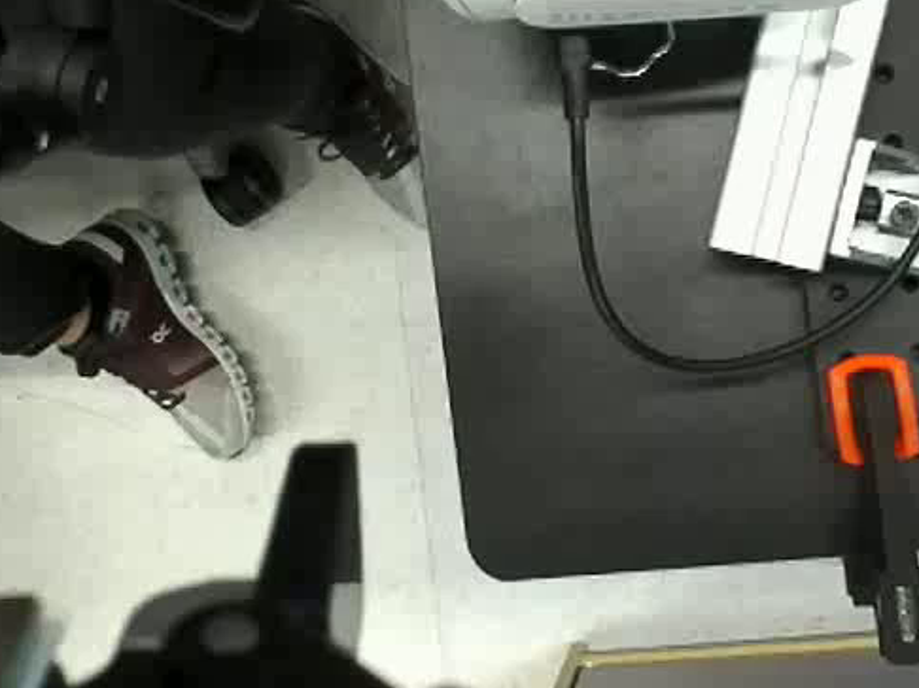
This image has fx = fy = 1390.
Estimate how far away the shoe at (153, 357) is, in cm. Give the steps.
Physical size ≈ 23.1 cm
Endpoints: (83, 233), (208, 453)
Size in the image = √((208 - 83)² + (453 - 233)²) = 253 px
Distance from the camera = focal length × physical size / size in the image = 1390 × 23.1 / 253 = 126.9 cm
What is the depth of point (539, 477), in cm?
57.3
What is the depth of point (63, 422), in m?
1.410
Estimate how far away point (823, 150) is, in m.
0.532
